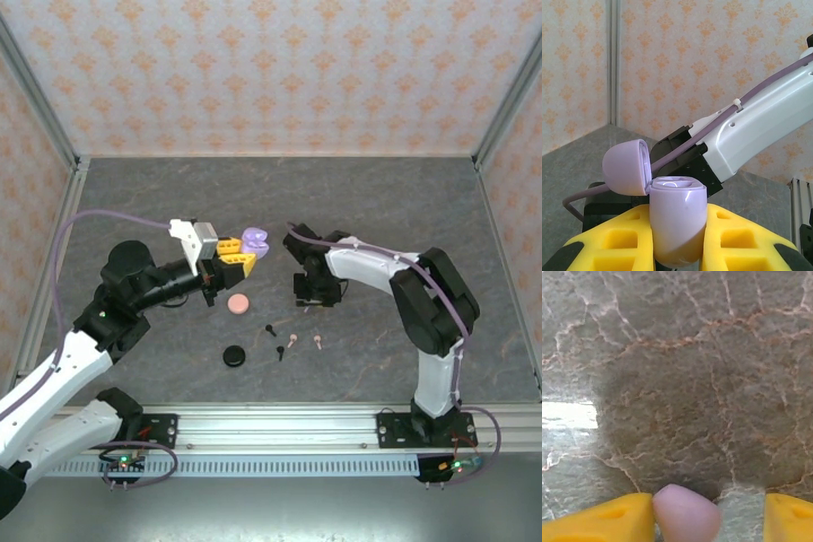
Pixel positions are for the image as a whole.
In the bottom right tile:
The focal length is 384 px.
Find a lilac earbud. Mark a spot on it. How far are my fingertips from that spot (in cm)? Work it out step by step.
Where the fingertips would meet: pixel (709, 509), depth: about 9.3 cm
Lilac earbud: pixel (682, 521), depth: about 8.2 cm
Ahead = object depth - fingertip depth = 8.2 - 9.3 = -1.1 cm
Right of the fingertips: about -0.6 cm
Down from the fingertips: about -0.2 cm
Straight-line distance = sqrt(ahead^2 + right^2 + down^2) = sqrt((-1.1)^2 + (-0.6)^2 + (-0.2)^2) = 1.3 cm
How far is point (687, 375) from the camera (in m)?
0.080
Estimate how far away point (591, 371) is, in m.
0.081
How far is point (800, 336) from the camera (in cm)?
7.5
